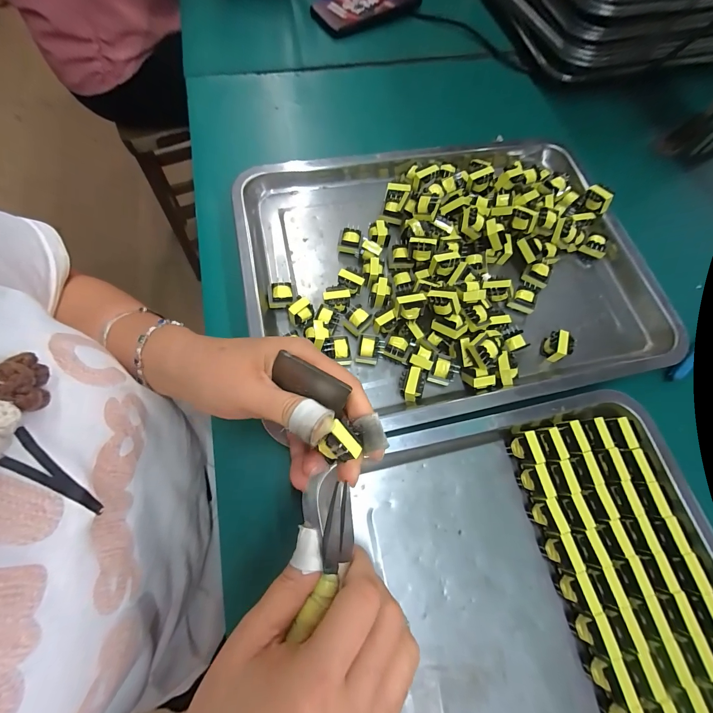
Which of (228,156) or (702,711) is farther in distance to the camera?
(228,156)

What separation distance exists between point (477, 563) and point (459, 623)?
0.130 ft

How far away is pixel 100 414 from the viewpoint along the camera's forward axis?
0.193 metres

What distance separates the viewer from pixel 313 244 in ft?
1.079

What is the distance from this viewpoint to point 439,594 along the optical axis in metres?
0.230

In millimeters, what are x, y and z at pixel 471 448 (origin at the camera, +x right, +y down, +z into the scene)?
(94, 75, 264)

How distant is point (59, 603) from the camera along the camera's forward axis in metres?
0.153

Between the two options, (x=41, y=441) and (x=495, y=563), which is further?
(x=495, y=563)

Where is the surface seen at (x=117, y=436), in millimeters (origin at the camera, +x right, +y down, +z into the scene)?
(-149, 50, 201)

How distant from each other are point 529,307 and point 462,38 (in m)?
0.447

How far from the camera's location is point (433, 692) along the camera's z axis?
0.686 ft

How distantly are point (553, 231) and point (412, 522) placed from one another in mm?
305

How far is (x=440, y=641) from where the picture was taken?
0.721 feet

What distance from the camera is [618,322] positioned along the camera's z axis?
0.319 metres

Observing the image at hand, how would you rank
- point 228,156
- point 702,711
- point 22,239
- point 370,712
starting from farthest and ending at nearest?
point 228,156, point 22,239, point 702,711, point 370,712

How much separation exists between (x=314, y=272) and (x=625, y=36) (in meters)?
0.454

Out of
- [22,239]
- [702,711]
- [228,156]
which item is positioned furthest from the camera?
[228,156]

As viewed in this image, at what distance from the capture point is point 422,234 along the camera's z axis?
300 mm

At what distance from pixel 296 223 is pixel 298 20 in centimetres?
39.6

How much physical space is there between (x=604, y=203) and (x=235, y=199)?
378mm

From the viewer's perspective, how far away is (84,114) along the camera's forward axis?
1.747 m

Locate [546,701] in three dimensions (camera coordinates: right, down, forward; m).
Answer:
(0.126, 0.229, 0.214)

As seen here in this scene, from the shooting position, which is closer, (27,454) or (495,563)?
(27,454)
